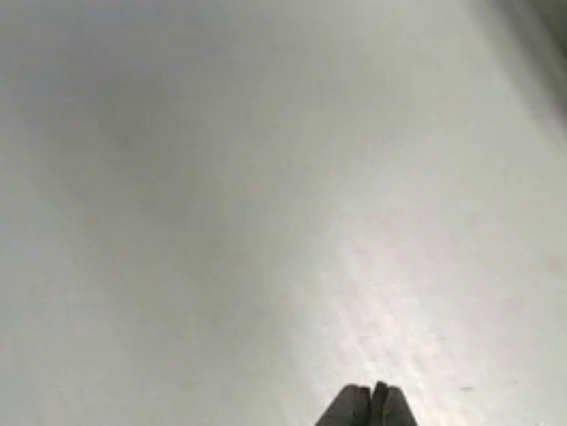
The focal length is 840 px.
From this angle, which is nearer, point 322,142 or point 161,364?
point 161,364

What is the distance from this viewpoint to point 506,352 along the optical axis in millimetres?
279

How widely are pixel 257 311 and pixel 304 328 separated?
17 mm

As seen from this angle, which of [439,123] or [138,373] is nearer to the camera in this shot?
[138,373]

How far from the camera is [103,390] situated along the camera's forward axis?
0.274 m

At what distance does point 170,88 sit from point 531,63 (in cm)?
13.9

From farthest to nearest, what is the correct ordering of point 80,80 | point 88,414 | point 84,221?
point 80,80
point 84,221
point 88,414

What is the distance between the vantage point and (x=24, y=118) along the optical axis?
0.314 meters

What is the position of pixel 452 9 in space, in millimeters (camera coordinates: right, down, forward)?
(68, -81, 339)

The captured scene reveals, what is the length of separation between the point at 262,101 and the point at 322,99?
2.2cm

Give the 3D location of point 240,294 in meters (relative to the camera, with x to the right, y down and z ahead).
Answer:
(-0.014, 0.028, 0.287)

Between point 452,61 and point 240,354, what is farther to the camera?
point 452,61

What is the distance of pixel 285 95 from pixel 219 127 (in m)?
0.028

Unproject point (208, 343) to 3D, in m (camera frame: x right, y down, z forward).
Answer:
(-0.024, 0.043, 0.280)

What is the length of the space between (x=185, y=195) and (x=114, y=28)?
0.073m

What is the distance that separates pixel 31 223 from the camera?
0.297 m

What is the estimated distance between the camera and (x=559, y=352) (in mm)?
279

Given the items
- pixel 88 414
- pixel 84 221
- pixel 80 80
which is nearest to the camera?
pixel 88 414

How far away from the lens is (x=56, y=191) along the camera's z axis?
0.302m

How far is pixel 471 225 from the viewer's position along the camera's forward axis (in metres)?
0.299

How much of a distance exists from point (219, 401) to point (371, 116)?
0.119m

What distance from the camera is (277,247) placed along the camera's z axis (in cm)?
29.5

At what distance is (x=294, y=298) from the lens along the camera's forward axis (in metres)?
0.287
